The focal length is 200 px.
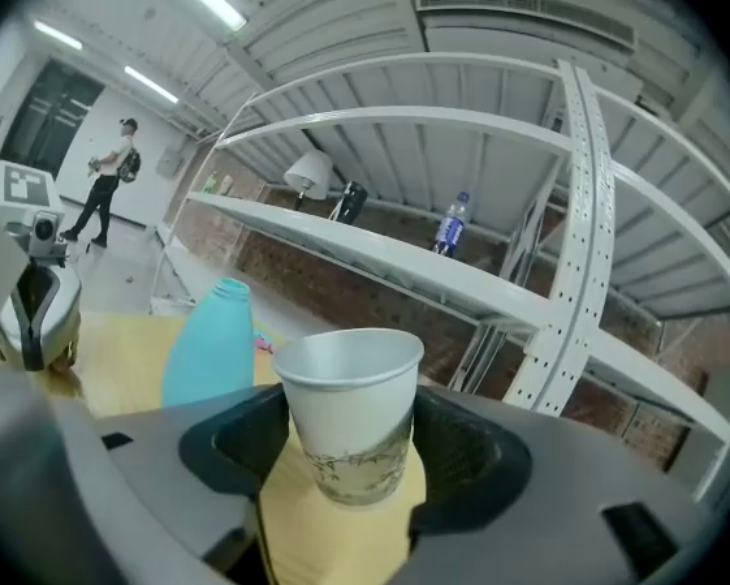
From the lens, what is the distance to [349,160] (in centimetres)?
81.5

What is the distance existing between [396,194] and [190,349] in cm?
106.8

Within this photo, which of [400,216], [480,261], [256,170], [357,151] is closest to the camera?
[357,151]

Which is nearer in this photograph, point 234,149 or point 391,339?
point 391,339

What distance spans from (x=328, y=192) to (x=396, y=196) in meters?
0.505

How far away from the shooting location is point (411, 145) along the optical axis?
0.587 meters

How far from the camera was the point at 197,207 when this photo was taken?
233.1 cm

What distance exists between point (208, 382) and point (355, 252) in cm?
36.2

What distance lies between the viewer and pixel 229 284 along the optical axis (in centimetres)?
12.6

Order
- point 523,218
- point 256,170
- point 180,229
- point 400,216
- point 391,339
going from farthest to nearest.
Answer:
point 180,229 → point 256,170 → point 400,216 → point 523,218 → point 391,339

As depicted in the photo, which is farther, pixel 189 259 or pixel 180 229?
pixel 180 229

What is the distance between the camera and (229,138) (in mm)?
912

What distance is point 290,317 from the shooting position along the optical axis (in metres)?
0.957

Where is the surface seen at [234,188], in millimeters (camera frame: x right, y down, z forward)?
(-1538, -1248, 1907)

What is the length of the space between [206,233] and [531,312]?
116.03 inches

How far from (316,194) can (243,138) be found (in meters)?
0.586

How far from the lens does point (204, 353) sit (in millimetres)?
106

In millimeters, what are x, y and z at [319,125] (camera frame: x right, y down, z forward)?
(-159, -615, 585)

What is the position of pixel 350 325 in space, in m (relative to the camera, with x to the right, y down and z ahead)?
(-0.080, 0.184, 1.104)

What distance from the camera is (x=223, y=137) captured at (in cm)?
101.1

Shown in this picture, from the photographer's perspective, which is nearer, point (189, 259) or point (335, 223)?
point (335, 223)

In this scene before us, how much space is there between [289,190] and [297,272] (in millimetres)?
765

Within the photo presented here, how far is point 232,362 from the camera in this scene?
118 mm
